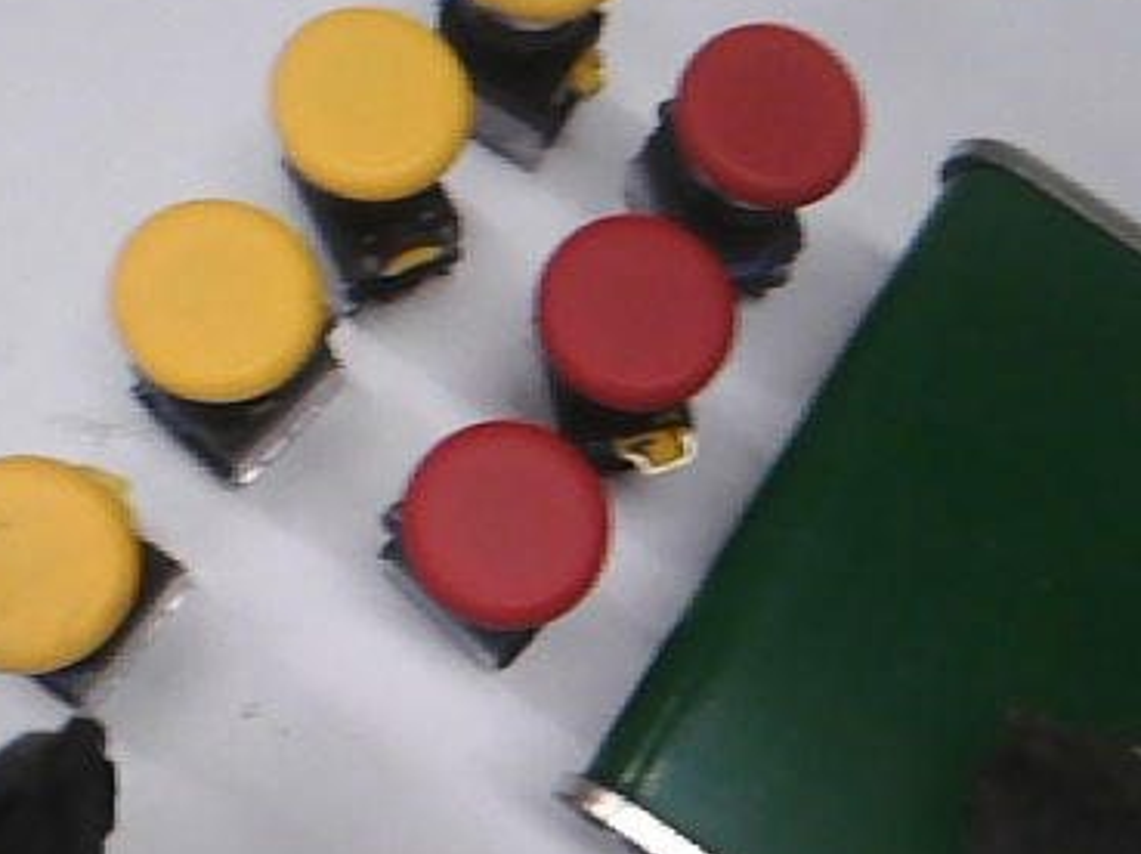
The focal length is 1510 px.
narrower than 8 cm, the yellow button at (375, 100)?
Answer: Yep
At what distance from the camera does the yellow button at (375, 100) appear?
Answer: 11.3 in.
